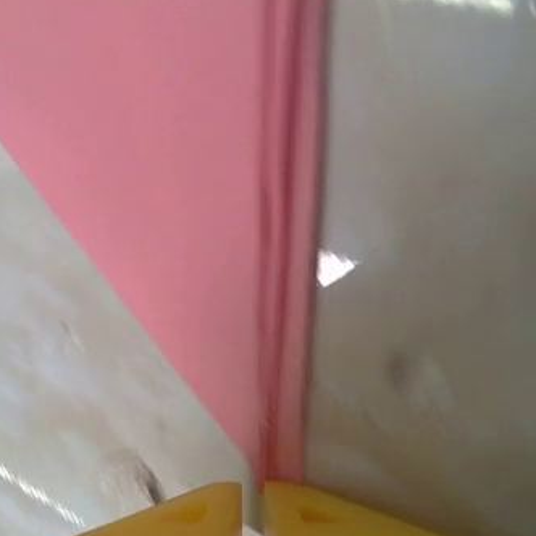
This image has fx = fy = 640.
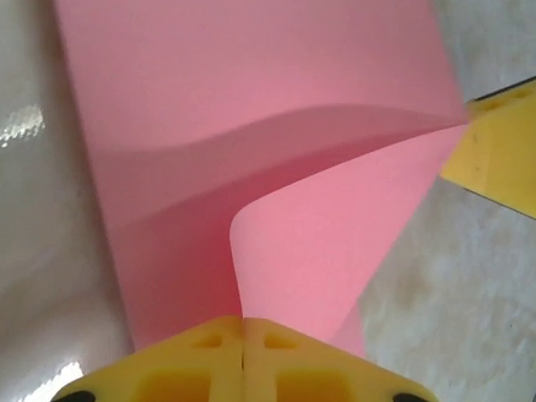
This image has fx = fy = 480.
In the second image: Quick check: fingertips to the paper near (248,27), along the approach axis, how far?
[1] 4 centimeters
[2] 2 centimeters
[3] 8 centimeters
3
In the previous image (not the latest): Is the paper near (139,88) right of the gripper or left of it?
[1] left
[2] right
1
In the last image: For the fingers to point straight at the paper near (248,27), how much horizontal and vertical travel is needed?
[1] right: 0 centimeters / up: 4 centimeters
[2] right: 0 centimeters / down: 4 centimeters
1
